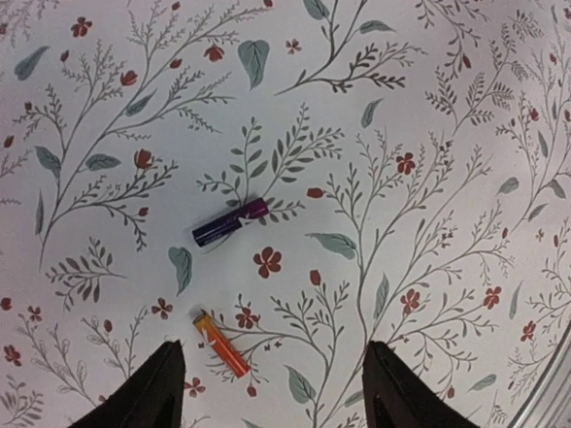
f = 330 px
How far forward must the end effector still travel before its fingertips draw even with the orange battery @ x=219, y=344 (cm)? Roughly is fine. 6
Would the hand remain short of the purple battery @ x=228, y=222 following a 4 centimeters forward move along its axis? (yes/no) yes
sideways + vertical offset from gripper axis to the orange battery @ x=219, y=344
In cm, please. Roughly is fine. left: 3, down: 6
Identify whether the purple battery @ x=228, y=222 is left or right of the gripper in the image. left
